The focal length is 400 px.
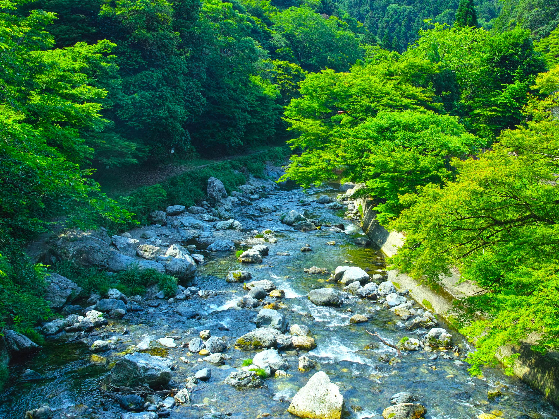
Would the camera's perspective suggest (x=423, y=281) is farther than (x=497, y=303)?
Yes

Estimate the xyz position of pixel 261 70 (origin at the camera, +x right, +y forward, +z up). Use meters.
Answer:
(-1.67, 41.95, 14.37)

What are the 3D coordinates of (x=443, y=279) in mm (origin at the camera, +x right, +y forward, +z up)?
(5796, 13717, -2476)

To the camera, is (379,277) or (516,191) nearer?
(516,191)

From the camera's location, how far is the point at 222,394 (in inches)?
362

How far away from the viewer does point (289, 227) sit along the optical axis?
23.3 meters

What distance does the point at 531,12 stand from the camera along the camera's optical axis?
55.3 meters

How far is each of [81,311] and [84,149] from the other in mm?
6527

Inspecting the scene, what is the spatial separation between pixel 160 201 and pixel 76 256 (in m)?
8.07

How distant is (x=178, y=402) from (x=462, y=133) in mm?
19122

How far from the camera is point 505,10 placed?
70704 mm

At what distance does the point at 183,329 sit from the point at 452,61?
29.9m

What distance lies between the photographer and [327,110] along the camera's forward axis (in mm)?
28779

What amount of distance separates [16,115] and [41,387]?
21.7 feet

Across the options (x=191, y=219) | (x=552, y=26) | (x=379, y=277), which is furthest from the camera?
(x=552, y=26)

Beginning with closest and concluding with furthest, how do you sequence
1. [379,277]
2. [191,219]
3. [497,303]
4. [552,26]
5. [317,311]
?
[497,303] → [317,311] → [379,277] → [191,219] → [552,26]

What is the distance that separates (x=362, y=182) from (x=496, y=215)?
45.3 feet

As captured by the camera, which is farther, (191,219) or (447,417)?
(191,219)

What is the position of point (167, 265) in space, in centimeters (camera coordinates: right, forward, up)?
(-425, 1607, -215)

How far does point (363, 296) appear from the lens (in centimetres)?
1463

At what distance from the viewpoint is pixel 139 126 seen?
965 inches

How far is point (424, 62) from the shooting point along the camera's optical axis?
91.9ft

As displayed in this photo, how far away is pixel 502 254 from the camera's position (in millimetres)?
8795
